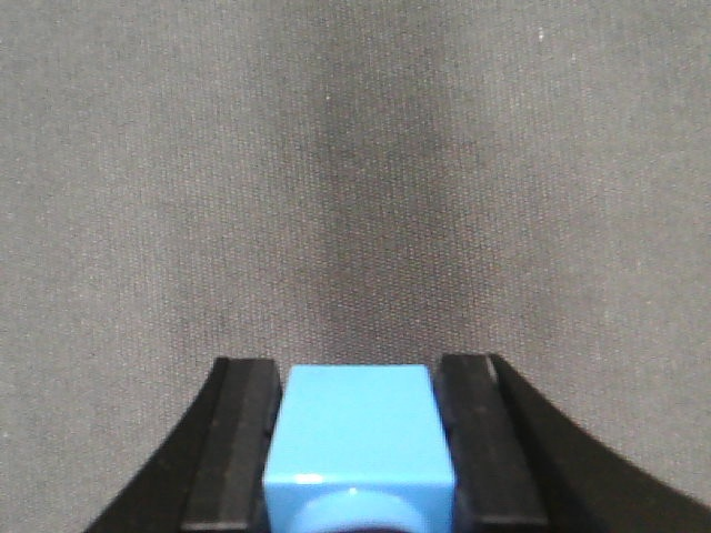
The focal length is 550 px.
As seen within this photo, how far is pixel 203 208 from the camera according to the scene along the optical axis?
0.228m

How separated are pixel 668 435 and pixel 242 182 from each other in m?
0.197

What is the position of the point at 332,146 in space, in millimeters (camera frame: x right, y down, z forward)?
(-9, -42, 226)

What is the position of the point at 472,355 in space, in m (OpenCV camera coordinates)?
(0.022, 0.020, 0.103)

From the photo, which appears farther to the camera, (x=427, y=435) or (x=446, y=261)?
(x=446, y=261)

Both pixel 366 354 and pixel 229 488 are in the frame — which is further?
pixel 366 354

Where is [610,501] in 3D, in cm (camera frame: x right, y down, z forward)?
(2.9, 2.9, 6.3)

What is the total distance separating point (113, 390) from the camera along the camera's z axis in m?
0.226

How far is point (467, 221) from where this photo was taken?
0.732 feet

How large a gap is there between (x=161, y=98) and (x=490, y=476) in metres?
0.207

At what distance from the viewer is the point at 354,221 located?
22.5cm

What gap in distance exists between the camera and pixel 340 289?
224mm

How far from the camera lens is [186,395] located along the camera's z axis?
0.736ft

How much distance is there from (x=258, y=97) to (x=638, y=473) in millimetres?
198

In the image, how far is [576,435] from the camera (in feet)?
0.260

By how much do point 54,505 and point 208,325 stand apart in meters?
0.096

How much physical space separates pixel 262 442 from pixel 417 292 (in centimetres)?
14.4

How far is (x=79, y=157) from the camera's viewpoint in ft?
0.759

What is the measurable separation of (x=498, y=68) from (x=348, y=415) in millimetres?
178

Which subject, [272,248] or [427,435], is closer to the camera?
[427,435]

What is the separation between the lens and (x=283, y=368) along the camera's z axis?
223 millimetres
